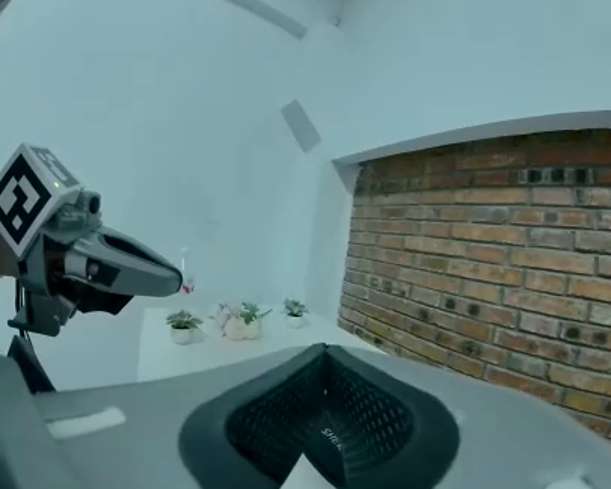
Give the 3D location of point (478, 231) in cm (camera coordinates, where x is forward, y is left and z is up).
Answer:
(57.4, -51.5, 3.7)

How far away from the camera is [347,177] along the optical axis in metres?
1.008

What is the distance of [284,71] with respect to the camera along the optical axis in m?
0.933

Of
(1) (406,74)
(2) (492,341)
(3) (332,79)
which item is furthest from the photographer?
(3) (332,79)

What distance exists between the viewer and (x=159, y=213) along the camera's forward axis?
751 mm

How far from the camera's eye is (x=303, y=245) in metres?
0.973

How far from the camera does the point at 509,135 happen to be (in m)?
0.451

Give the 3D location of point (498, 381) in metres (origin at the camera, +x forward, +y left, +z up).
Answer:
(0.469, -0.541, -0.398)

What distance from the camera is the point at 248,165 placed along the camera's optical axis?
0.911 m

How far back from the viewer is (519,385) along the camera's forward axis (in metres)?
0.416

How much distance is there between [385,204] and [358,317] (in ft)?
1.610

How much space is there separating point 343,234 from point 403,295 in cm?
38.7

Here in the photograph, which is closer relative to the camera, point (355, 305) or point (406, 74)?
point (406, 74)

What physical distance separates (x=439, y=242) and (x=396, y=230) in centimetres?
18.5

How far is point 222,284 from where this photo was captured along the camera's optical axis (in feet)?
2.933

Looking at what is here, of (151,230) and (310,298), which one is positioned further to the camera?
(310,298)

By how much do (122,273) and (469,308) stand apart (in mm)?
781

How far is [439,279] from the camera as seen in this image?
0.666 metres

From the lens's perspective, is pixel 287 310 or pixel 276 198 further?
pixel 276 198

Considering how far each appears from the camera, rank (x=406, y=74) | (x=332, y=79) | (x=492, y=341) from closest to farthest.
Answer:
(x=492, y=341), (x=406, y=74), (x=332, y=79)

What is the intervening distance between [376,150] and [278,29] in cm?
83.4

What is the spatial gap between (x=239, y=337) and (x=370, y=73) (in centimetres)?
105.1

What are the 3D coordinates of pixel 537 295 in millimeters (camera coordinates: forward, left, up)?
(422, -600, -138)
